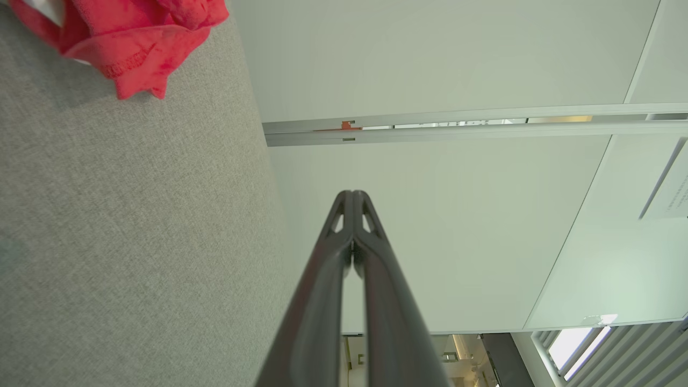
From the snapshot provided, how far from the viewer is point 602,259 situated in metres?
0.994

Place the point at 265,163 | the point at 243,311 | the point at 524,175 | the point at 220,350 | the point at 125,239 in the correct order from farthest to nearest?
the point at 524,175, the point at 265,163, the point at 243,311, the point at 220,350, the point at 125,239

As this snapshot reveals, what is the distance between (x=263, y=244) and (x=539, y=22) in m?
0.776

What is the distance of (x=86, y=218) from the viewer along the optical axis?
0.138 metres

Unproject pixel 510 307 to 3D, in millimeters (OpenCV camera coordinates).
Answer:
(733, 550, 1129)

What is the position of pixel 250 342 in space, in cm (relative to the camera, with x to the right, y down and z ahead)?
(-11.7, 19.9, 32.1)

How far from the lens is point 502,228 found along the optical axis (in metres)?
0.912

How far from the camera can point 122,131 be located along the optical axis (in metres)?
0.161

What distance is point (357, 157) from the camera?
779 mm

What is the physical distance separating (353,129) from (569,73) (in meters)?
0.574

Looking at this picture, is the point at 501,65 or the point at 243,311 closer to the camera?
the point at 243,311

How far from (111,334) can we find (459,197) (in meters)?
0.870

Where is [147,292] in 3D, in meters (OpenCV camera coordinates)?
(-0.136, 0.076, 0.175)

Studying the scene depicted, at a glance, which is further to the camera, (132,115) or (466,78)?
(466,78)

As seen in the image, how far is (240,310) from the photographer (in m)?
0.299

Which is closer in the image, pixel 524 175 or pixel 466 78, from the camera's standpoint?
pixel 466 78

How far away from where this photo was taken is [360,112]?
70.9 cm

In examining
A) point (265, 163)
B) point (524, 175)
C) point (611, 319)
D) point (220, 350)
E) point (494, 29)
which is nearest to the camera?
point (220, 350)

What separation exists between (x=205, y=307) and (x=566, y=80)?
2.973 ft

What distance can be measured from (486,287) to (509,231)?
297 mm

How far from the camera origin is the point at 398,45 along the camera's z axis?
627 mm

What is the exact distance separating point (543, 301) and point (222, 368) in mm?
1359

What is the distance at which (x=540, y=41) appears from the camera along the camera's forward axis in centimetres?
61.6
